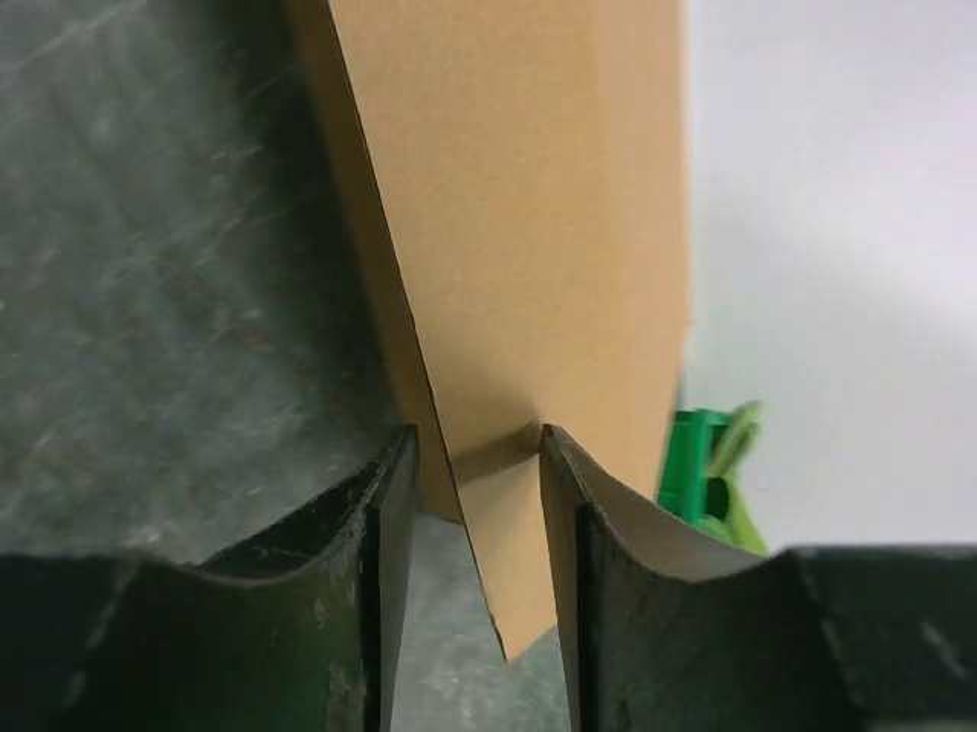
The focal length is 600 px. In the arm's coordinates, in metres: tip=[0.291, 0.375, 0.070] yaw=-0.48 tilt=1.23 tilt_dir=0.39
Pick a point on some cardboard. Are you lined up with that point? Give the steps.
Cardboard: at (504, 133)
Spot straight below the gripper: (476, 439)
Offset right in the image ≈ -0.004 m
Offset up in the image ≈ 0.072 m
Image right, in the arm's axes = (cos(yaw), sin(yaw)) = (cos(-0.48), sin(-0.48)) = (0.887, -0.462)
Image up, in the arm's axes = (-sin(yaw), cos(yaw)) = (0.462, 0.887)
Move = offset right × image right + offset up × image up = -0.004 × (0.887, -0.462) + 0.072 × (0.462, 0.887) = (0.030, 0.066) m
Goal = tip + move = (0.291, 0.375) + (0.030, 0.066) = (0.321, 0.441) m
Distance to move = √(0.030² + 0.066²) = 0.072 m
Lined up (within 0.02 m)? 0.072 ≥ 0.02, so no
